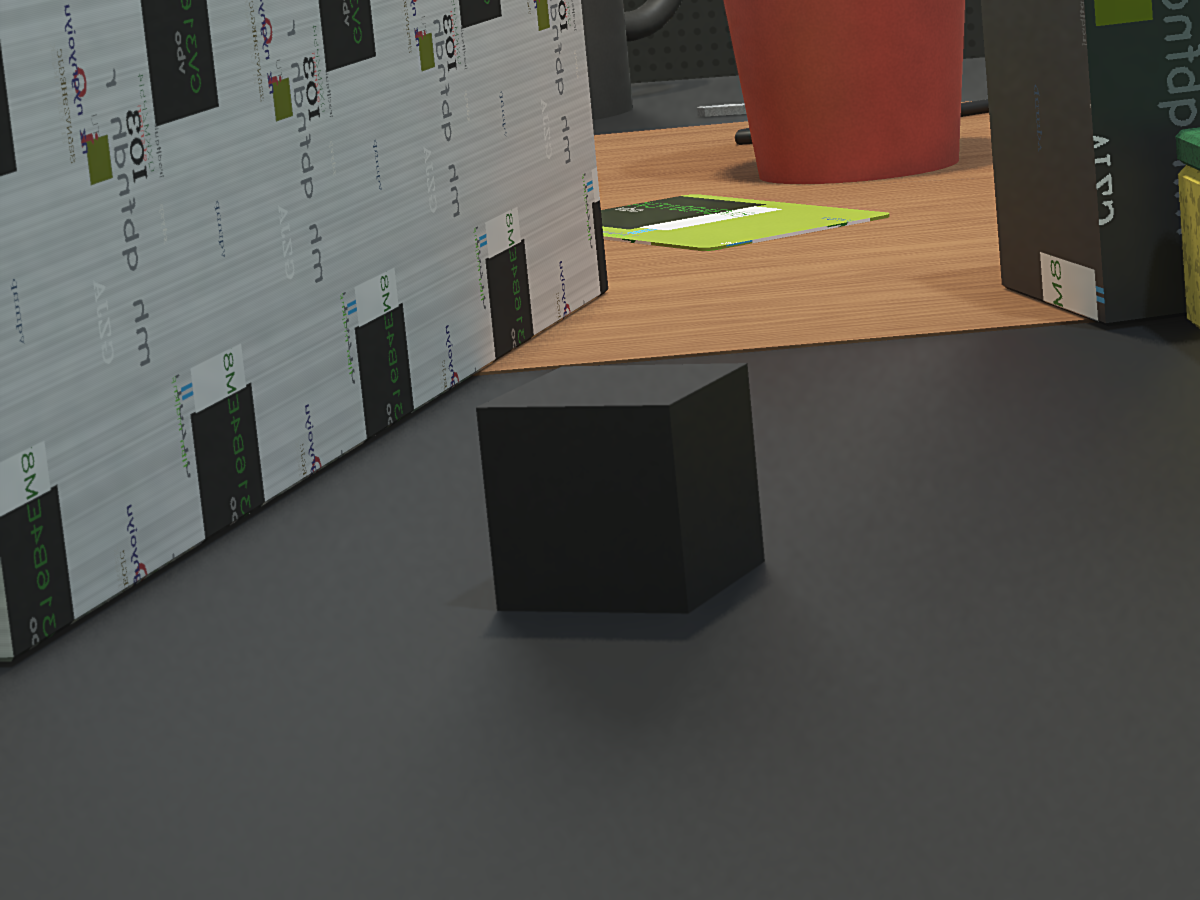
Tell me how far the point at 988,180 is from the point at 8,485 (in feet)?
1.450

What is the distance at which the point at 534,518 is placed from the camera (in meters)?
0.476

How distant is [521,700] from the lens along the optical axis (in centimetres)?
43.5

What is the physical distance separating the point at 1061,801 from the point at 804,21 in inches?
20.98

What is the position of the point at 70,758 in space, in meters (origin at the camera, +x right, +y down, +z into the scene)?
(-0.065, 0.038, 0.428)

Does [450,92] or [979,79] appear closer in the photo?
[450,92]

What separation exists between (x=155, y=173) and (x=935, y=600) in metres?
0.142

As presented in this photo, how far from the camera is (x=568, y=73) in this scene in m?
0.729

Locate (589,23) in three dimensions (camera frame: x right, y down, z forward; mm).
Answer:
(-3, -136, 1112)

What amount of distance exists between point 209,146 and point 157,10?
2.6 cm

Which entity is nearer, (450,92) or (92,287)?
(92,287)

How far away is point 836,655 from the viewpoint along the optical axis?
0.441 m

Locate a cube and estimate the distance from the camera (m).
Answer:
(621,488), 0.470 m

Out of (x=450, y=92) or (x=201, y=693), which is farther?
(x=450, y=92)

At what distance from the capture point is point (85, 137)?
0.504 m

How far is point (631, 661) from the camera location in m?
0.448

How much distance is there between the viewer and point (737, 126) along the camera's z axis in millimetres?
1052

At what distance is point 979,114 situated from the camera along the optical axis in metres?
1.022
